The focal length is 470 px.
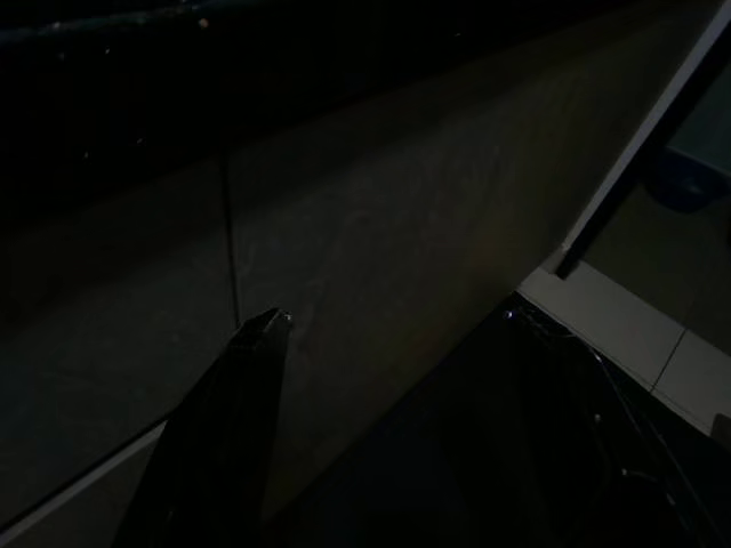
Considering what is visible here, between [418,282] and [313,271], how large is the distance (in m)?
0.207

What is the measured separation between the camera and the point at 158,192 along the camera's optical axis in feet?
0.592

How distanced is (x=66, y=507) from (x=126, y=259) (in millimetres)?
193

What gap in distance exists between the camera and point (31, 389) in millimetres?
196

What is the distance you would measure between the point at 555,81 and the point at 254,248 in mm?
340

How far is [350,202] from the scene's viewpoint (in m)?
0.292

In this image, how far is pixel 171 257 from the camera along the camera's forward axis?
0.684ft

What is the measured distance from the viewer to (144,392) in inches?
10.11

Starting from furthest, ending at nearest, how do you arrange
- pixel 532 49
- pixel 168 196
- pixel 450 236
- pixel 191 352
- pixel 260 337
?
1. pixel 450 236
2. pixel 532 49
3. pixel 191 352
4. pixel 168 196
5. pixel 260 337

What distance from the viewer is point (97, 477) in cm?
28.1

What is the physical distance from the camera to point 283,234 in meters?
0.260

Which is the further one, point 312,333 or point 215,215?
point 312,333

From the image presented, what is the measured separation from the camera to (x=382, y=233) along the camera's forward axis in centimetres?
35.5

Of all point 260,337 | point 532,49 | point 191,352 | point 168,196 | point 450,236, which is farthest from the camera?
point 450,236

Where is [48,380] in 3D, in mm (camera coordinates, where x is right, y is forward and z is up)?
(-139, 200, -51)

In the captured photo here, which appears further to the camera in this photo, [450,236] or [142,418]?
[450,236]

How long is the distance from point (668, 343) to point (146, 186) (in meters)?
1.282

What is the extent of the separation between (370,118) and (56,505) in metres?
0.288

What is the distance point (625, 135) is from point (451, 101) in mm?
742

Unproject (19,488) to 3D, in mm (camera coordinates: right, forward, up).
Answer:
(-175, 232, -114)

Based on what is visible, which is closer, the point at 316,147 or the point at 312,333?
the point at 316,147

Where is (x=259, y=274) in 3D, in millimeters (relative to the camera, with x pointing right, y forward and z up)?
(-62, 268, -6)

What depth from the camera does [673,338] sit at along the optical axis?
114.6 cm
